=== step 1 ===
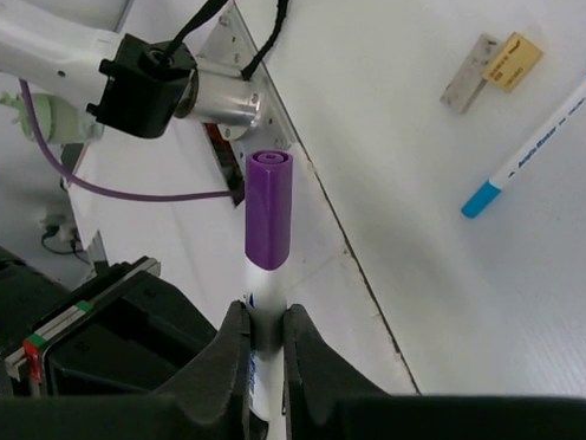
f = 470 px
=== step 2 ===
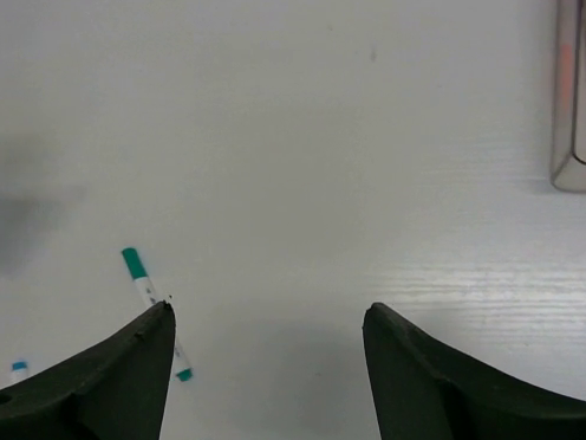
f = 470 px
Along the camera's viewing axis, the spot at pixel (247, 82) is 399 mm out.
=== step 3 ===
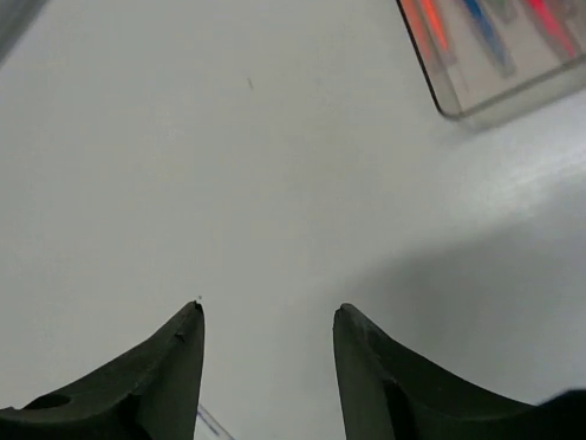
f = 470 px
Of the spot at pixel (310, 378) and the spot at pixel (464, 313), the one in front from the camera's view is the spot at pixel (464, 313).
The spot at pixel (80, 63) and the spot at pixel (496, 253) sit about 409 mm from each other.
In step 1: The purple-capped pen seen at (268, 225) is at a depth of 116 mm.
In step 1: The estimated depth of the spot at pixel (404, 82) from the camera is 393 mm.
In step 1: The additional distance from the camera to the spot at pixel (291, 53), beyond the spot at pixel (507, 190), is 153 mm.
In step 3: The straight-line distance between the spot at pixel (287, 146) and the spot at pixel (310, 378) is 170 mm.
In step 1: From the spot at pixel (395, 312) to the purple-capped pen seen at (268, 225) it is 314 mm.
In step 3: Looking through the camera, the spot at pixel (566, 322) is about 256 mm away.
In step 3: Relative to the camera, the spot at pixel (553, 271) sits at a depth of 258 mm.
